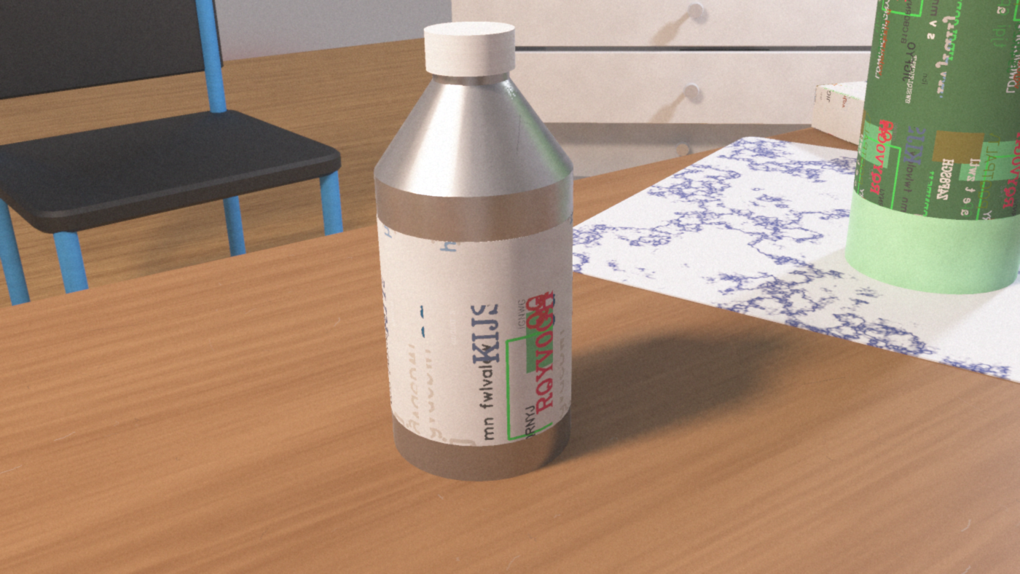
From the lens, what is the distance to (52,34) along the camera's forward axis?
1489 mm

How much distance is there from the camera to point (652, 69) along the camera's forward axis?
170.3cm

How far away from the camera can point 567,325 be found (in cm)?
34.7

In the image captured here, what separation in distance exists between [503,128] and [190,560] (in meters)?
0.17

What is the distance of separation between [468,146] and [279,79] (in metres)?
4.23

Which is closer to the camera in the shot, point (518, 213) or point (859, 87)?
point (518, 213)

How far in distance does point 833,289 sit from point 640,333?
0.12 metres

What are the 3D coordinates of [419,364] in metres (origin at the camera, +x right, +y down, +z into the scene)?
(-0.032, 0.027, 0.335)

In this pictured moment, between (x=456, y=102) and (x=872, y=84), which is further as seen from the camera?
(x=872, y=84)

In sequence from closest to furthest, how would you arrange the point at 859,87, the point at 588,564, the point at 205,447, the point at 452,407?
the point at 588,564 < the point at 452,407 < the point at 205,447 < the point at 859,87

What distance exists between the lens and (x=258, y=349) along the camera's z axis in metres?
0.45

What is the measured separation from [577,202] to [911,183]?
0.22 meters

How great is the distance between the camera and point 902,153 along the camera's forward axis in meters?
0.48

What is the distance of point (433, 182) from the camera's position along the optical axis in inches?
12.09

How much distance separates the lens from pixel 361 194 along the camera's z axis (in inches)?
108.00

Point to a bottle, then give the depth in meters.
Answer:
(476, 266), 0.314 meters

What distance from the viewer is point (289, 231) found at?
97.31 inches

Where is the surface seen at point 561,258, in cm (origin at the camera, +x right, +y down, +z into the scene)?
(1.8, -1.0, 33.0)
